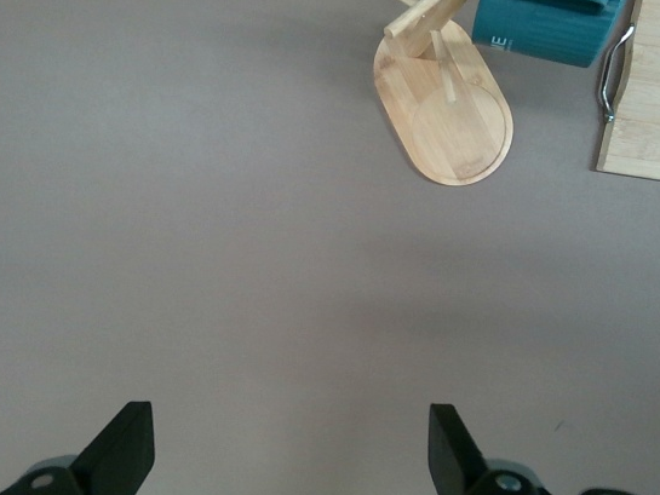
1. How far is the cup at (554, 9) from where the picture was taken?
Seen from the camera, the cup at (554, 9) lies at a depth of 354mm.
2. Is the rack at (448, 116) less than 300mm from the camera? Answer yes or no.
No
3. Does point (627, 367) fall at a range of less than 370mm from the camera? Answer yes or no.
No
